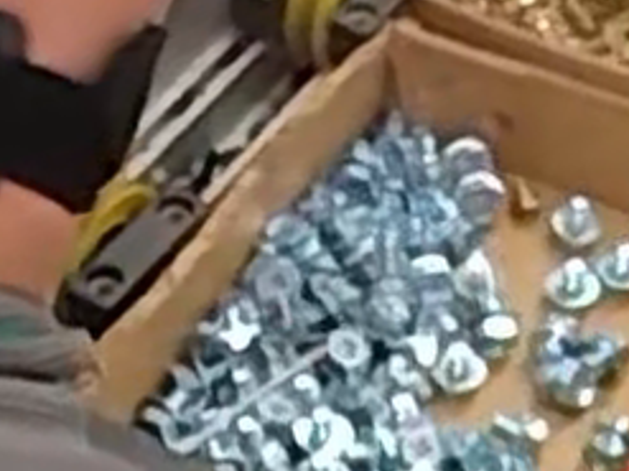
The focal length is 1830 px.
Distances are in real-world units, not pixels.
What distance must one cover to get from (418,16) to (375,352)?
0.407 ft

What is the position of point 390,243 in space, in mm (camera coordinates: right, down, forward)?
(24, 3, 587)

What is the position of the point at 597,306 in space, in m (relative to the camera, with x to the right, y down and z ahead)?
(0.088, 0.023, 0.591)

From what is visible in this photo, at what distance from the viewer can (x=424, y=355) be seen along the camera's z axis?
0.558 metres

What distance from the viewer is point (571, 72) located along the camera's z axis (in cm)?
60.4

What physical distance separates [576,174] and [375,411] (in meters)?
0.123

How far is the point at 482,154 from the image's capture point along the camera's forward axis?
2.034 feet

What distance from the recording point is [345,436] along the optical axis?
529 mm

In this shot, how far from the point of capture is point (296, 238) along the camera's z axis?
22.70 inches

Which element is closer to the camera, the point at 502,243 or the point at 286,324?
the point at 286,324

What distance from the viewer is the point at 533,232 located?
0.610 metres

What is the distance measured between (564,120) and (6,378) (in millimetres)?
322

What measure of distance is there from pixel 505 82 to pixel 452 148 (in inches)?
1.09

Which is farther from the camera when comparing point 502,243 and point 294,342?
point 502,243

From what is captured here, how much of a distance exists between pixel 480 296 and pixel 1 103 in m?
0.279

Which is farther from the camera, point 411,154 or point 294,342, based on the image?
point 411,154

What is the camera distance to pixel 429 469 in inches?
20.57

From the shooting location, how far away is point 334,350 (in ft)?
1.809

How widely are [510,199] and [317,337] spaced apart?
98mm

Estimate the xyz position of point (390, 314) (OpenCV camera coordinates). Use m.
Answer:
(0.023, 0.024, 0.562)

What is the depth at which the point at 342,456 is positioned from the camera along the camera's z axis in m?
0.525
